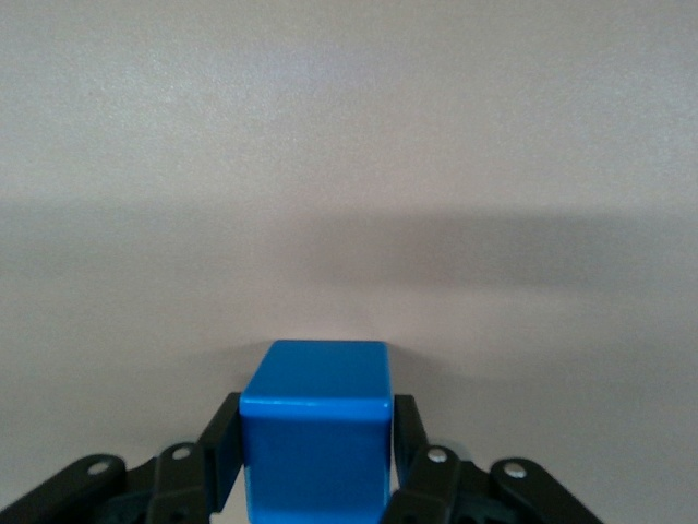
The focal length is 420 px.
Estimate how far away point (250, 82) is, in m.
0.160
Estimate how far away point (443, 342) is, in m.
0.179
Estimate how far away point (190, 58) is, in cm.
15.9
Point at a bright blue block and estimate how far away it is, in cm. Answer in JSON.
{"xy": [316, 431], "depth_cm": 13.6}
